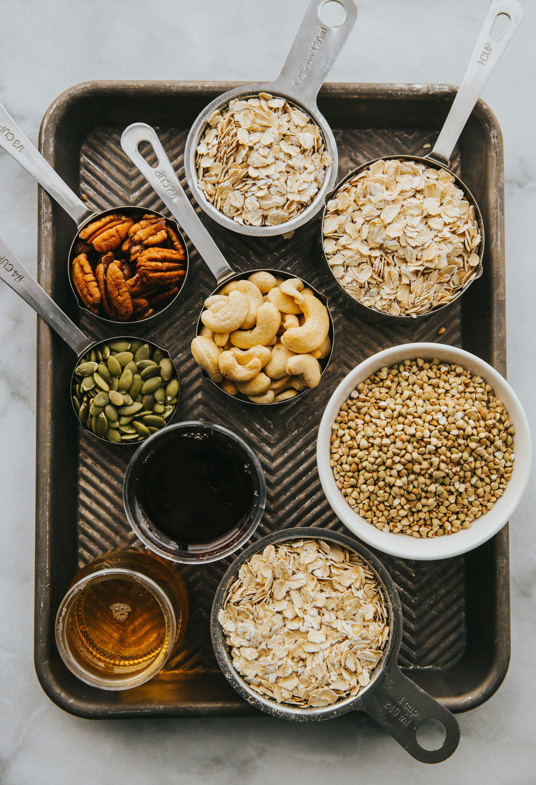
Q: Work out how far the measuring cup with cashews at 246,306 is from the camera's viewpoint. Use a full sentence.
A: The estimated depth of the measuring cup with cashews at 246,306 from the camera is 30.2 centimetres.
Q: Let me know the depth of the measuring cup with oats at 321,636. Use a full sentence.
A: Seen from the camera, the measuring cup with oats at 321,636 lies at a depth of 28.9 centimetres.
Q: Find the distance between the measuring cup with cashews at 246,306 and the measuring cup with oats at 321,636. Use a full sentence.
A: The Euclidean distance from the measuring cup with cashews at 246,306 to the measuring cup with oats at 321,636 measures 15.9 centimetres.
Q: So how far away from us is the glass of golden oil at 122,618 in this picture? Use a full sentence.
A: The camera is separated from the glass of golden oil at 122,618 by 30.1 centimetres.
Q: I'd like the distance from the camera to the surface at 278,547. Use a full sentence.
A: From the viewpoint of this photo, the surface at 278,547 is 30.1 centimetres away.
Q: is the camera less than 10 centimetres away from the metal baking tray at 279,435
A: no
